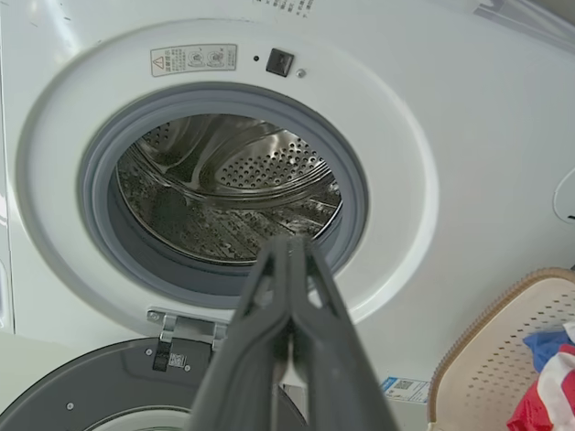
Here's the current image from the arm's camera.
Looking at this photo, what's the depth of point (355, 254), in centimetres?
about 59.0 cm

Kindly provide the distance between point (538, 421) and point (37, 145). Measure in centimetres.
about 61.0 cm

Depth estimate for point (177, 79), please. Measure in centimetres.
about 43.8 cm

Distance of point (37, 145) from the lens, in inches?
about 18.8 in

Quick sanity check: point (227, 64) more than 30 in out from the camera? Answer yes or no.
no

